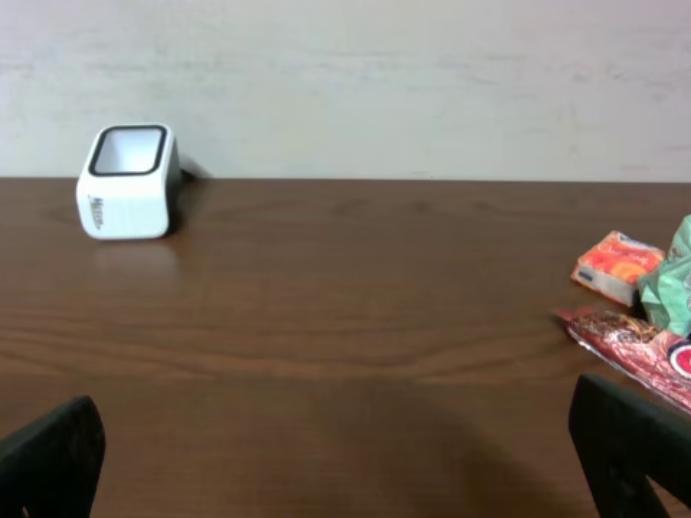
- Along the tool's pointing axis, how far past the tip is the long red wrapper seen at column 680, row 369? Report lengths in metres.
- 0.174 metres along the approach axis.
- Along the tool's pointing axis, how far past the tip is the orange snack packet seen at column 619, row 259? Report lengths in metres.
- 0.288 metres along the approach axis.
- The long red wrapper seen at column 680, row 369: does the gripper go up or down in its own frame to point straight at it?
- The gripper should go down.
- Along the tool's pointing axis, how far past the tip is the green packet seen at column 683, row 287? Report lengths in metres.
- 0.225 metres along the approach axis.
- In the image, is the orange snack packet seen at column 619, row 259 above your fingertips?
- Yes.
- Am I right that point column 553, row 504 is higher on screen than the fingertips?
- No.
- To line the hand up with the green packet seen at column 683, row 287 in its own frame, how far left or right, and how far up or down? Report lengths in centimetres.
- Move the gripper 25.9 centimetres right and 8.7 centimetres down.
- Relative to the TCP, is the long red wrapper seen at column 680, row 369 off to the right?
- Yes
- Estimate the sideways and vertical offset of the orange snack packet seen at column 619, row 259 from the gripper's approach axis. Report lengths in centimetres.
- It's 25.1 centimetres right and 9.5 centimetres down.
